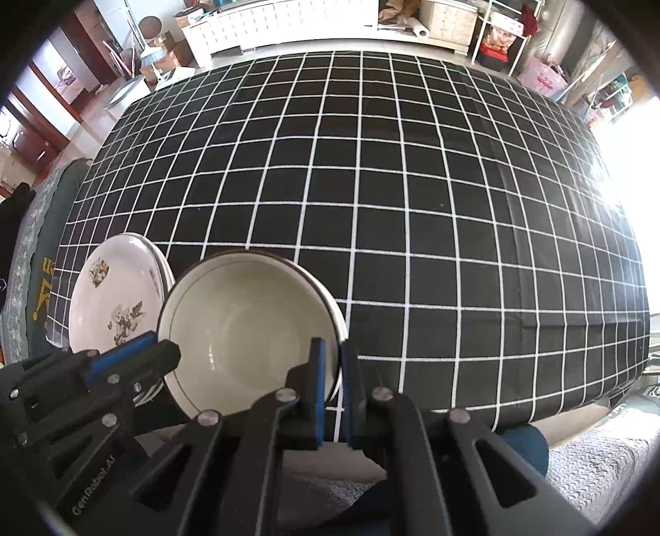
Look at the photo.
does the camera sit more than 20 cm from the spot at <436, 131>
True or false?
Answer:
True
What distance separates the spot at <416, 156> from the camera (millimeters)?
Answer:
Approximately 246 mm
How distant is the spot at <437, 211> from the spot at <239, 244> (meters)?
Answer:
Approximately 0.196 m
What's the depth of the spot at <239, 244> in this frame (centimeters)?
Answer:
Approximately 23.1 cm
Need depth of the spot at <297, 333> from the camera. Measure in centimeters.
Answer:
Approximately 13.6 cm
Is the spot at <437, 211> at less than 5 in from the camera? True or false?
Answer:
False
